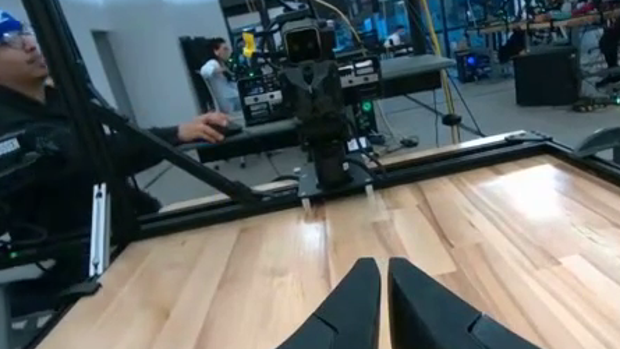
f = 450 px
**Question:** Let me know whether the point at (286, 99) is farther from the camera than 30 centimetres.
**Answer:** yes

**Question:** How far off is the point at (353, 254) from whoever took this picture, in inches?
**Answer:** 21.6 inches

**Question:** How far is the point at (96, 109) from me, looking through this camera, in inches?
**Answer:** 29.6 inches

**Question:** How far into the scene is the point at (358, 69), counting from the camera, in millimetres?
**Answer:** 581 millimetres

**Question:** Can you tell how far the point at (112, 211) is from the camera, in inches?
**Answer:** 30.4 inches

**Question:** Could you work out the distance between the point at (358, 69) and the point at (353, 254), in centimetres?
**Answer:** 23.6 centimetres

